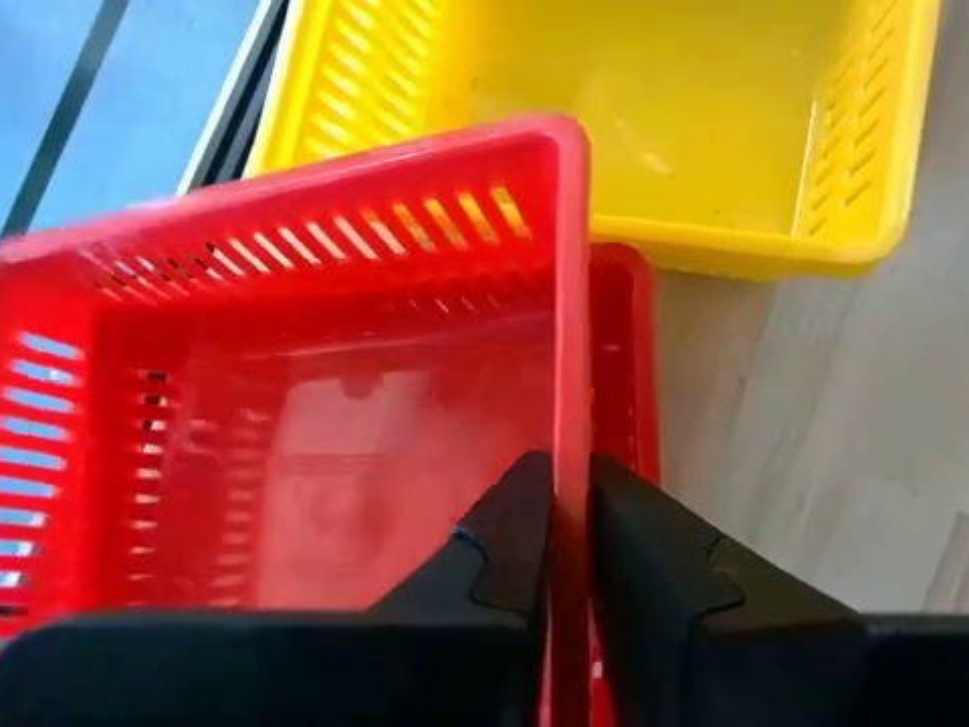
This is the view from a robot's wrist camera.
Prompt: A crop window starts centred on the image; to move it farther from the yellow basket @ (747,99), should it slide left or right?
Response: left

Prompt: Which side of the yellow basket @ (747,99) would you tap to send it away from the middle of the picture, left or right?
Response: left

